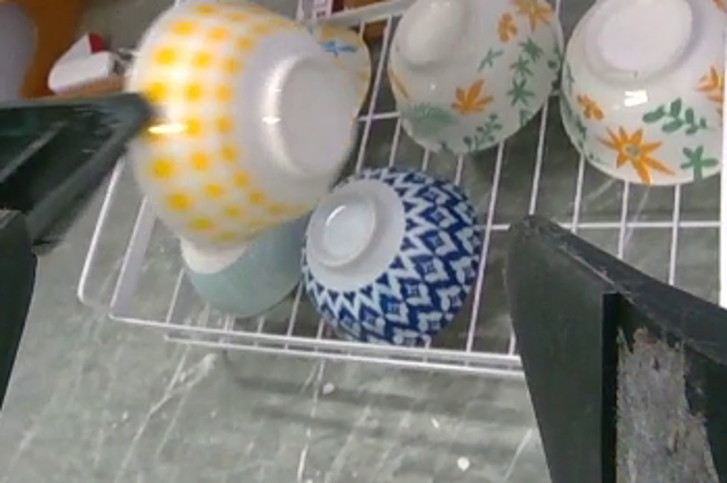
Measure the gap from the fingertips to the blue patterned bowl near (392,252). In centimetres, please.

around 31.5 centimetres

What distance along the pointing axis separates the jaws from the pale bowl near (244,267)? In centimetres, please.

around 18.8 centimetres

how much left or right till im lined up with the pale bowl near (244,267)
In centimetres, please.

left: 3.3 centimetres

